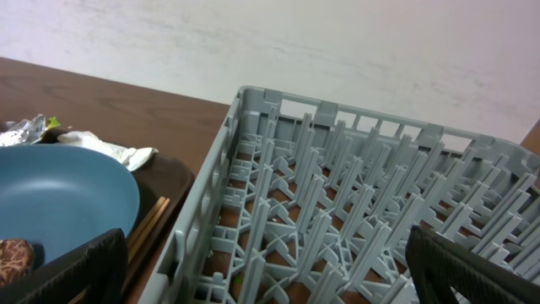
- Figure out the distance from the fingertips to the dark blue plate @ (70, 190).
A) 298 millimetres B) 196 millimetres
- A) 298 millimetres
- Distance between end-effector fingertips and the brown tray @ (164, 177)?
A) 176 millimetres B) 876 millimetres C) 301 millimetres D) 513 millimetres
- C) 301 millimetres
